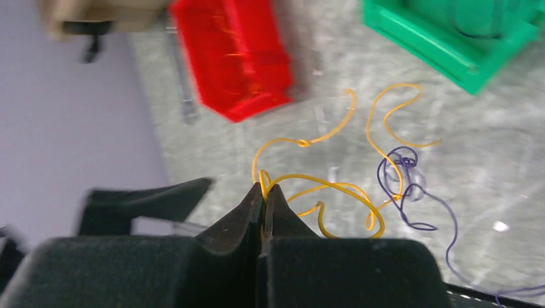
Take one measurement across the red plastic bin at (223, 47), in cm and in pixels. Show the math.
Physical size: about 13.2 cm
Edges: (190, 67), (277, 35)
Size in pixels = sqrt((277 - 190)^2 + (67 - 35)^2) = 93 px
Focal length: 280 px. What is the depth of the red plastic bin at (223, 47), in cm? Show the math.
Distance from the camera = focal length * physical size / size in pixels = 280 * 13.2 / 93 = 39.7 cm
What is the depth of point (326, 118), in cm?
35.3
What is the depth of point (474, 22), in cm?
22.7
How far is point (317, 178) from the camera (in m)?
0.38
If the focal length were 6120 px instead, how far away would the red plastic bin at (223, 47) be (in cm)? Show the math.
Distance from the camera = focal length * physical size / size in pixels = 6120 * 13.2 / 93 = 868.6 cm
